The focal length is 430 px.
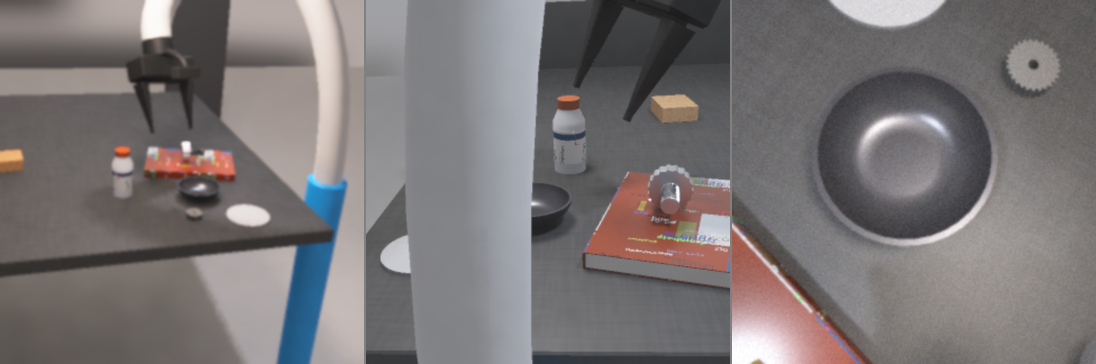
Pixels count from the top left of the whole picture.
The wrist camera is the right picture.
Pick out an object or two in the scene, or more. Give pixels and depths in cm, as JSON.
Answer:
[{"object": "gear", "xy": [1036, 65], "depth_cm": 25.9}, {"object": "bowl", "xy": [904, 156], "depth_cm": 24.9}]

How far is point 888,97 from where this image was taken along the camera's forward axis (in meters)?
0.25

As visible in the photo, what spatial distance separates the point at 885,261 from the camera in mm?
240

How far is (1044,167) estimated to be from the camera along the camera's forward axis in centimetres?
25.5

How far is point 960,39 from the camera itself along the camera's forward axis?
27.0 centimetres

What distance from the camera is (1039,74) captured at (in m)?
0.25

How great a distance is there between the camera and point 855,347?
22.6 cm

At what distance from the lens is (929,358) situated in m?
0.23

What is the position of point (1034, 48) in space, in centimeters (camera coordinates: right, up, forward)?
(7.2, 8.0, 25.7)

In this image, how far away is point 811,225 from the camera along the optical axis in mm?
243
